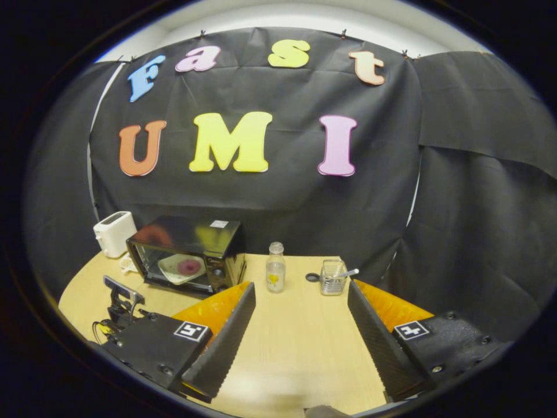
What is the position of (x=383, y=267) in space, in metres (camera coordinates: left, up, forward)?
(-0.630, -0.406, 0.940)

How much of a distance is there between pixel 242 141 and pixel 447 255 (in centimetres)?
104.4

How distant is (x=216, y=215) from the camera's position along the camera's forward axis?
32.15 inches

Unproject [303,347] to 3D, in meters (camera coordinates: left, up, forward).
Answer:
(-0.049, -0.381, 0.328)

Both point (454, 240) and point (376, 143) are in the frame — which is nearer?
point (454, 240)

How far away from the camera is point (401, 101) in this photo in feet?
2.104

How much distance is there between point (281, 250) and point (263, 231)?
0.339m

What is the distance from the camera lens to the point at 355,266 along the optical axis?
3.044 feet

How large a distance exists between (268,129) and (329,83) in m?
0.396

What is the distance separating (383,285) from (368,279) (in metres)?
0.161

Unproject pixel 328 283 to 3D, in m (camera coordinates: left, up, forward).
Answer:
(-0.149, -0.263, 0.518)

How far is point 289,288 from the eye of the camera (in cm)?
55.9

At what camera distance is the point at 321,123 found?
0.719 m

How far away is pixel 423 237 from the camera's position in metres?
0.691

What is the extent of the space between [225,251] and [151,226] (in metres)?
0.341

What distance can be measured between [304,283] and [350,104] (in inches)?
34.59

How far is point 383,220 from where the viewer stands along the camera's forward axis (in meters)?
0.842

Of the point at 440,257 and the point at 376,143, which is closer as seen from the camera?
the point at 440,257

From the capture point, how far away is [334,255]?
0.896m

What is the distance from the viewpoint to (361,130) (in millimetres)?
710
